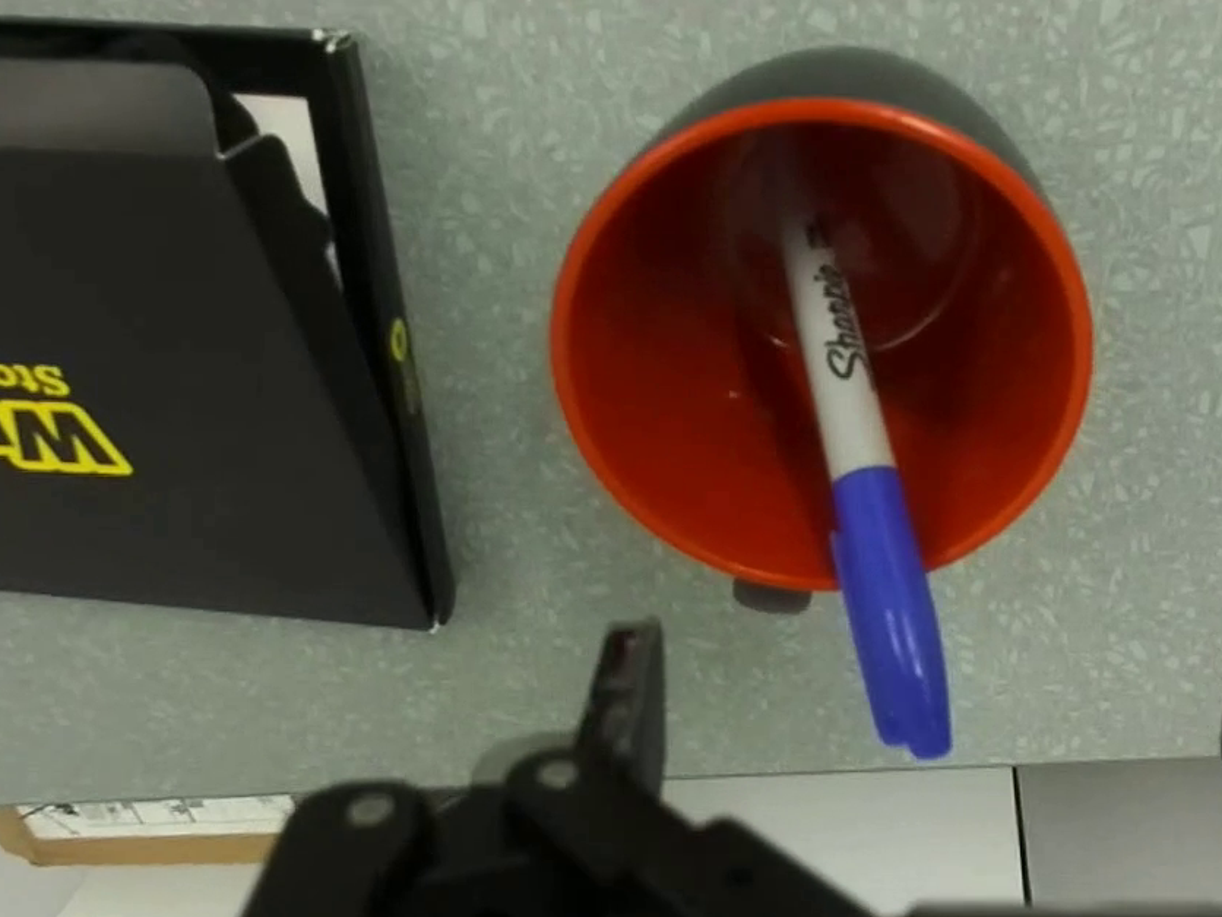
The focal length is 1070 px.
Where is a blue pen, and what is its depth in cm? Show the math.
Position in the image: (890, 607)
Edges: (832, 502), (901, 484)
Size in pixels = sqrt((901 - 832)**2 + (502 - 484)**2) = 71 px
True size ~ 1.3 cm
Depth = focal length * true size / size in pixels = 1070 * 1.3 / 71 = 19.6 cm
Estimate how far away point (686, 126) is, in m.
0.152
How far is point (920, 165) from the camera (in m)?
0.225
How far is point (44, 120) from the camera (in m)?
0.196
